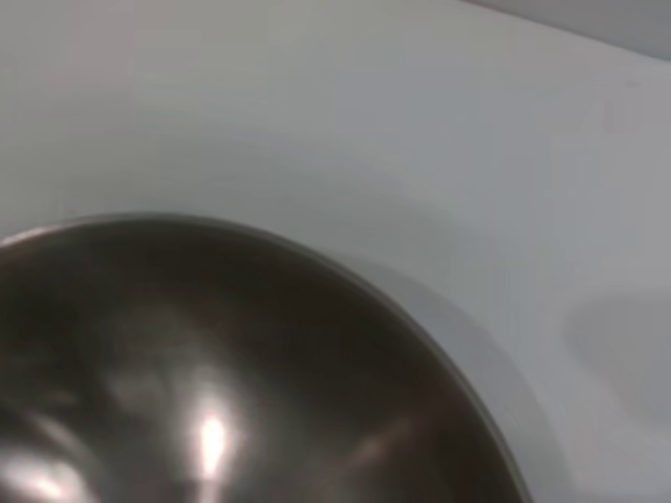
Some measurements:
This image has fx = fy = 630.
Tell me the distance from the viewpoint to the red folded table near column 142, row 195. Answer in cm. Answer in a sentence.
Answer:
I don't see a red folded table.
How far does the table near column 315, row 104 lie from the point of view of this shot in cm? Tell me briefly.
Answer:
About 31.3 cm from the camera.
